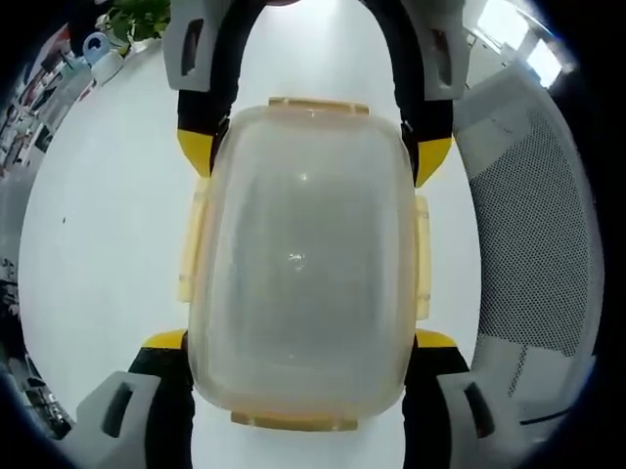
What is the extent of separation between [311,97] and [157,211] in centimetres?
20.7

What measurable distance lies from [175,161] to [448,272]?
0.971ft

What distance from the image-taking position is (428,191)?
17.7cm

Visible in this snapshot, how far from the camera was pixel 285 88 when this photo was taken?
0.204 meters

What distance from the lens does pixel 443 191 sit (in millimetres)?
179

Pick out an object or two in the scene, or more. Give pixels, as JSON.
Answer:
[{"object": "plain white counter", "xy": [108, 225]}, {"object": "green plant", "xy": [138, 21]}, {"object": "clear container", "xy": [302, 265]}]

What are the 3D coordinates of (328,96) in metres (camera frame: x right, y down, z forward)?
(0.025, -0.164, 0.202)

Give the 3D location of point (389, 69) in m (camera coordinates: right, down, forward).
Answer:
(0.131, -0.263, 0.228)

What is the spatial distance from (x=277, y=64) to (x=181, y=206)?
23.5cm

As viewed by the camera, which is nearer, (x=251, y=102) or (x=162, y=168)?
(x=162, y=168)

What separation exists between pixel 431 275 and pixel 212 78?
20.9 centimetres

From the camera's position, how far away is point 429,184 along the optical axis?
0.180m

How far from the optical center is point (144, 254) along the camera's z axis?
156 millimetres

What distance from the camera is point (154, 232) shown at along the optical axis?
161mm

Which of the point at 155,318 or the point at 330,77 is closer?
the point at 155,318

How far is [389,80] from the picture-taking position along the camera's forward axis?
0.219 m

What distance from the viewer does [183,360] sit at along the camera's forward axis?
0.218 ft
